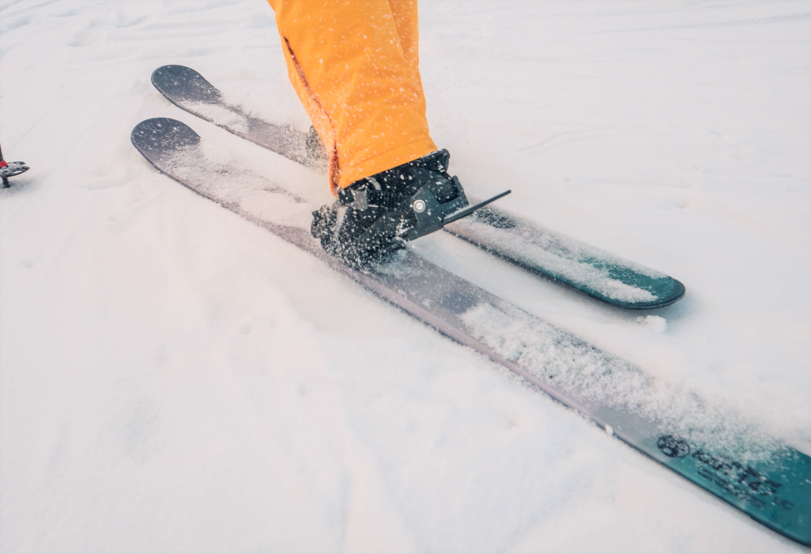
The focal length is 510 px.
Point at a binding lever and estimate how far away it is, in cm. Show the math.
Location: (440, 211)
Opposite edges: (403, 236), (511, 191)
Size in pixels = √((511 − 403)² + (236 − 191)²) = 117 px
Real size ≈ 18.8 cm
Depth = focal length × real size ÷ size in pixels = 510 × 18.8 ÷ 117 = 81.9 cm
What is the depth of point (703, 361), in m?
0.86
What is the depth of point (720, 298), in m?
0.98
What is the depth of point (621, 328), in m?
0.92
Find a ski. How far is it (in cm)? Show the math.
Location: (476, 227)
Opposite edges: (151, 81), (675, 300)
Size in pixels = √((675 − 151)² + (300 − 81)²) = 568 px
Real size ≈ 118.6 cm
Depth = focal length × real size ÷ size in pixels = 510 × 118.6 ÷ 568 = 106.5 cm
